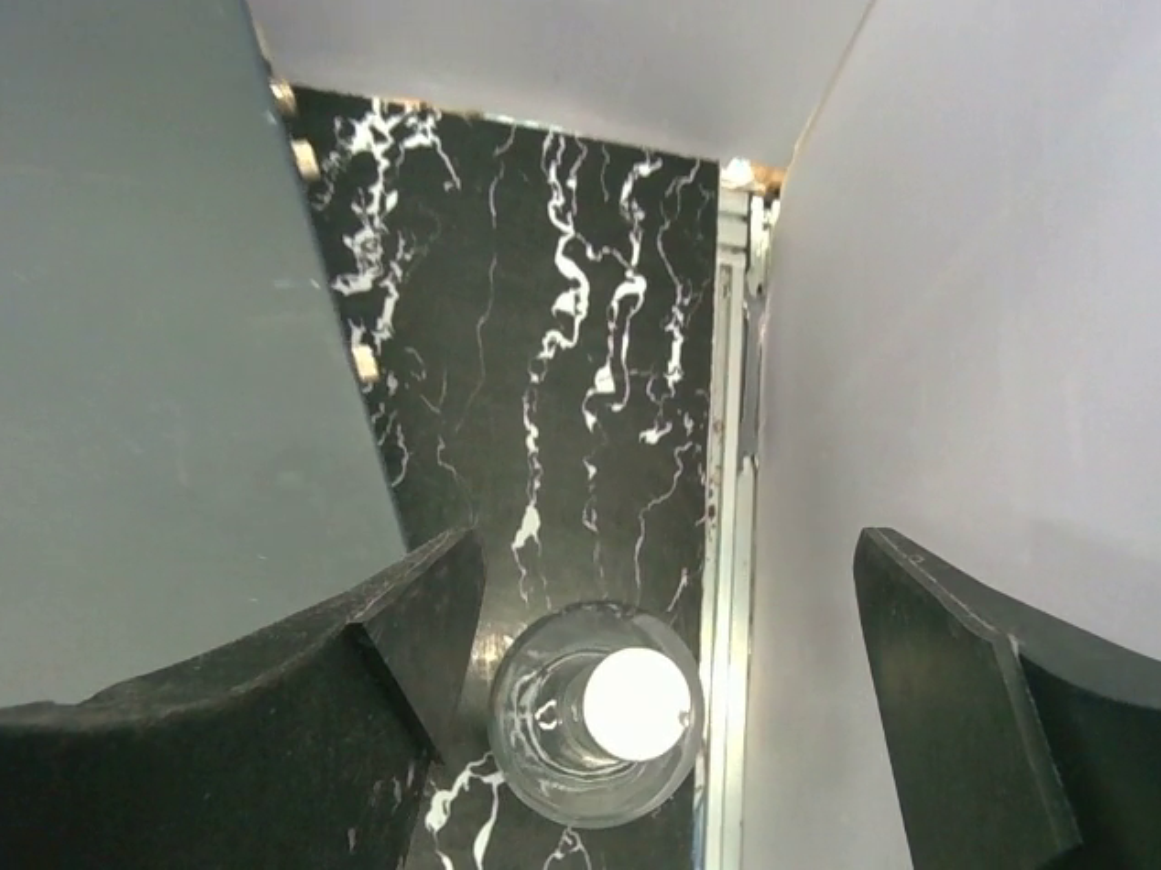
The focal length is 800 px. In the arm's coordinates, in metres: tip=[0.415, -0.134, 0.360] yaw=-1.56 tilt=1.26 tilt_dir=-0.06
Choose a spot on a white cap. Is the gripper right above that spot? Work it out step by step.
White cap: pixel (636, 704)
Spot straight below the gripper: (574, 655)
Offset right in the picture ≈ 0.012 m
Offset up in the picture ≈ -0.023 m
Picture right, in the arm's axes = (cos(yaw), sin(yaw)) = (cos(-1.56), sin(-1.56)) = (0.011, -1.000)
Picture up, in the arm's axes = (-sin(yaw), cos(yaw)) = (1.000, 0.011)
Move = offset right · picture right + offset up · picture up = 0.012 · (0.011, -1.000) + (-0.023) · (1.000, 0.011) = (-0.023, -0.012) m
Goal = tip + move = (0.415, -0.134) + (-0.023, -0.012) = (0.392, -0.146) m
Length of the move = √((-0.023)² + (-0.012)²) = 0.026 m
Lined up (within 0.02 m)? 0.026 ≥ 0.02, so no
